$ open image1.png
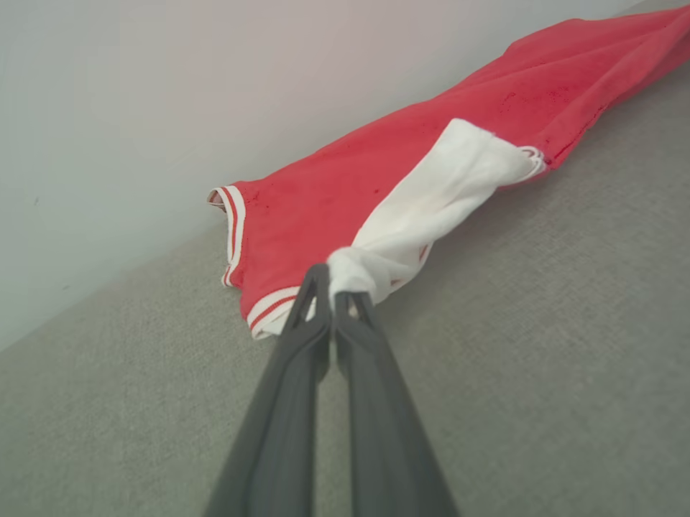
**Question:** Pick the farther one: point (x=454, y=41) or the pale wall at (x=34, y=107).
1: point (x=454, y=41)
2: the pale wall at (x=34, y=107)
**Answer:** 1

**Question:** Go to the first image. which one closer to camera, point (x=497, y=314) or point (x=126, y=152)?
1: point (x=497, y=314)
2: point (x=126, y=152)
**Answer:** 1

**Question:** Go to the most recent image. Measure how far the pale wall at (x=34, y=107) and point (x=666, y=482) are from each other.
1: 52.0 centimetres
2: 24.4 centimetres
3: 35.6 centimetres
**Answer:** 1

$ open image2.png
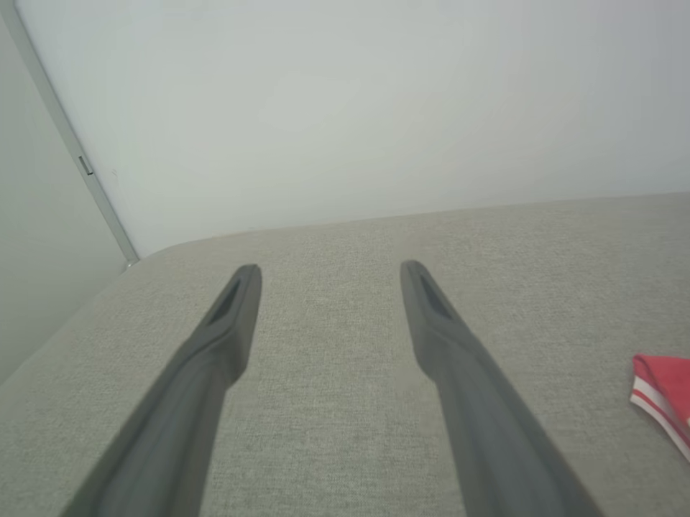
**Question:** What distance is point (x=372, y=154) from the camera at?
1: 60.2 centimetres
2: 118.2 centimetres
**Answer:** 1

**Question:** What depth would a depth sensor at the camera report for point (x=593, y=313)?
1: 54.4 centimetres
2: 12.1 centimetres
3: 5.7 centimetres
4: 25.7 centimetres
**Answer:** 4

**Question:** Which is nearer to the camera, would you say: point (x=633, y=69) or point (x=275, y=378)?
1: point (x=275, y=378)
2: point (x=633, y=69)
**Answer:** 1

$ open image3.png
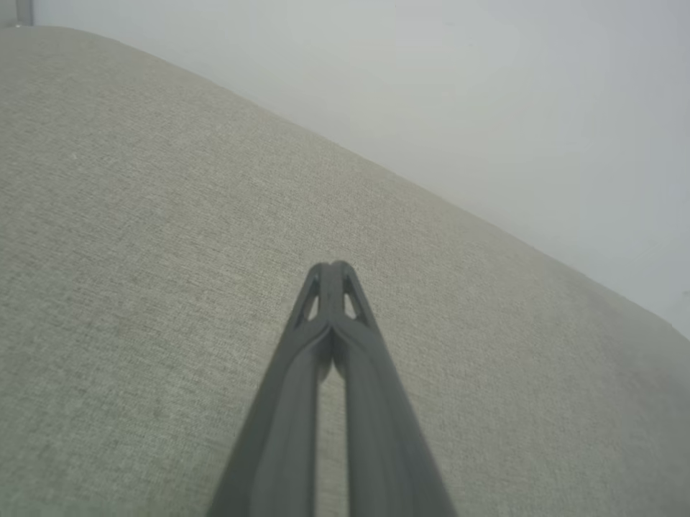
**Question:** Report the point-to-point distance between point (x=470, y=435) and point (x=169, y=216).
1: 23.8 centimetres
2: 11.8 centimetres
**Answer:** 1

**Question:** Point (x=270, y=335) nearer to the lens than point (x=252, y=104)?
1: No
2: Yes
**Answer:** 2

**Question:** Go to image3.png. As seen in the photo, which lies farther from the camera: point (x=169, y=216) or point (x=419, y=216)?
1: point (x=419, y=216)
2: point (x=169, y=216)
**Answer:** 1

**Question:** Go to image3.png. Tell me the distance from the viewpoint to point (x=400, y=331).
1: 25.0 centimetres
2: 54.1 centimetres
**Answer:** 1

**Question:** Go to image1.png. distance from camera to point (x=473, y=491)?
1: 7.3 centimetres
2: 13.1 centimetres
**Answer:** 2

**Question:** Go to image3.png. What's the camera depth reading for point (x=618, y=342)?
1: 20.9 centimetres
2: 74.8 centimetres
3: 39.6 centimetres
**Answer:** 3

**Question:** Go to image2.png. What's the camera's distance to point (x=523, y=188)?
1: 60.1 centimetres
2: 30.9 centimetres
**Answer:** 1

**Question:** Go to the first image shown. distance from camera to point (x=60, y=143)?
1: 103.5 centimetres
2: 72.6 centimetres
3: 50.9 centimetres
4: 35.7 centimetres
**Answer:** 4

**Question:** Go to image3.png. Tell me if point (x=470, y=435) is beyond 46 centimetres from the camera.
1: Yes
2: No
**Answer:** 2

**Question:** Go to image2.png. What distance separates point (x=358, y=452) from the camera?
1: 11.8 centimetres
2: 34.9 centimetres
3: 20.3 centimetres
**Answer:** 3

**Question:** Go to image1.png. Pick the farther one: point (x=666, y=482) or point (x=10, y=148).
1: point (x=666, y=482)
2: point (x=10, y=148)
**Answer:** 2

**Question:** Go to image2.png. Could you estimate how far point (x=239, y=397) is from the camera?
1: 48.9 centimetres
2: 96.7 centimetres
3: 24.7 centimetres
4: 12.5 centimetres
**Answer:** 3

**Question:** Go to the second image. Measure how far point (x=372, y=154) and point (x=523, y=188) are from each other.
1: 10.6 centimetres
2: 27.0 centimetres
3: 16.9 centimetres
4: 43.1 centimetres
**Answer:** 2

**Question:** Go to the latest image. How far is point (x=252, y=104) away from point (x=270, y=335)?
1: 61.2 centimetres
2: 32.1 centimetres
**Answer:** 2

